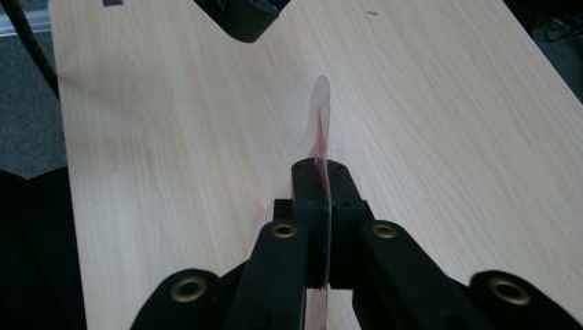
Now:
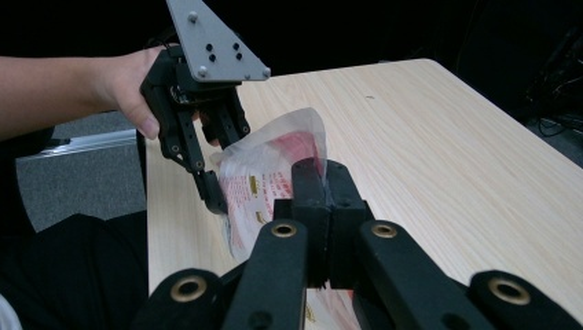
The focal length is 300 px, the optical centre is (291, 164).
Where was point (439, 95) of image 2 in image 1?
[461, 13]
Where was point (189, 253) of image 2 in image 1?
[130, 255]
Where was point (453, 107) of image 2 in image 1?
[475, 35]
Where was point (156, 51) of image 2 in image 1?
out of view
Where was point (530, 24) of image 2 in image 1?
out of view
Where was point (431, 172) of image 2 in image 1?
[434, 135]
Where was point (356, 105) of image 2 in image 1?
[353, 25]
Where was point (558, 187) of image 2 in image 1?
[572, 157]
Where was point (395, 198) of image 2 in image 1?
[388, 173]
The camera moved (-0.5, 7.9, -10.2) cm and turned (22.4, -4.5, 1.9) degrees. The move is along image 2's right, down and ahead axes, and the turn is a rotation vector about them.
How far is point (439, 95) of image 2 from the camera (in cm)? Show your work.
Same point in image 1: (461, 13)
Lens distortion: small
Without the rotation = (461, 13) rotated by (-22.4, 4.5, -1.9) degrees = (469, 133)
Disparity in y = 133 - 95 = 38 px
Pixels from centre = 133 - 164 = -31 px
Depth = (focal length * move down - pixels from centre * move ahead) / disparity = (300 * 7.9 - (-31) * (-10.2)) / 38 = (2370 - 316.2) / 38 = 2053.8 / 38 = 54.0 cm
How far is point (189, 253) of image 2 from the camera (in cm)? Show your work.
Same point in image 1: (130, 255)
Lens distortion: small
Without the rotation = (130, 255) rotated by (-22.4, 4.5, -1.9) degrees = (132, 408)
Disparity in y = 408 - 253 = 155 px
Pixels from centre = 408 - 164 = 244 px
Depth = (focal length * move down - pixels from centre * move ahead) / disparity = (300 * 7.9 - 244 * (-10.2)) / 155 = (2370 - (-2488.8)) / 155 = 4858.8 / 155 = 31.3 cm
